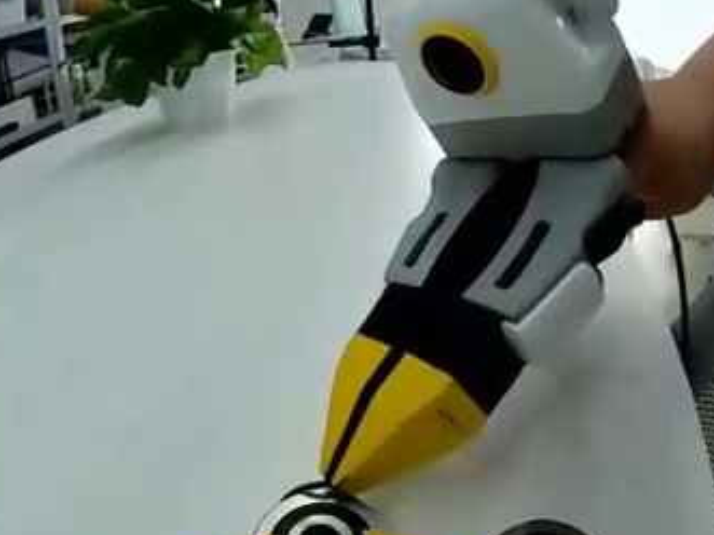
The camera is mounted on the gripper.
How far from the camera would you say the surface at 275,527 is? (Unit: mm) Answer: ~121 mm
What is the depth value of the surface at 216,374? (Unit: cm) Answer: ~20.6 cm
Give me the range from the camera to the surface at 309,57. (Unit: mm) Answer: ~1875 mm
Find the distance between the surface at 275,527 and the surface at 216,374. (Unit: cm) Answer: ~9.9 cm
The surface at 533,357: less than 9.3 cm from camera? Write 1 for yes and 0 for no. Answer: 0
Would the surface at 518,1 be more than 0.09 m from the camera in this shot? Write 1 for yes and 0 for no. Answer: 1
